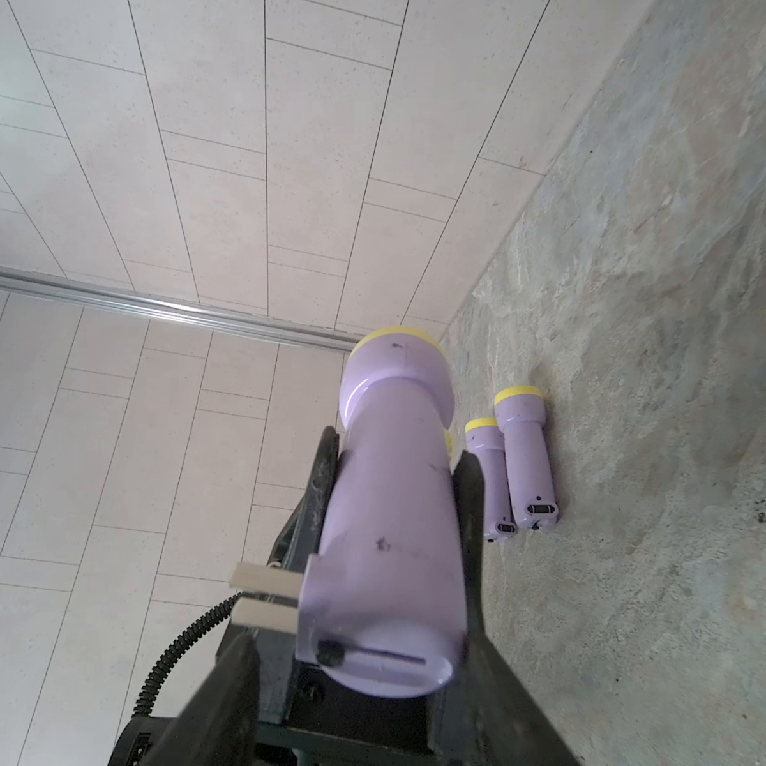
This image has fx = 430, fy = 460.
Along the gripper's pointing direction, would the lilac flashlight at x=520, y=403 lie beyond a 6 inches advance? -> Yes.
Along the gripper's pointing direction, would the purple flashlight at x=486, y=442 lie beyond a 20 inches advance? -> No.
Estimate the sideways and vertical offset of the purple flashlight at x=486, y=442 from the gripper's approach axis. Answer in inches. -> Move the gripper 5.5 inches to the right and 6.1 inches down.
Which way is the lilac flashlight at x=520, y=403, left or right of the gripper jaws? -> Pretty sure it's right.
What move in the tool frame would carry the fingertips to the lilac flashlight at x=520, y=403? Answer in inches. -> Using the gripper's own axes, the move from the fingertips to the lilac flashlight at x=520, y=403 is 6.2 inches to the right, 3.8 inches down and 12.3 inches forward.
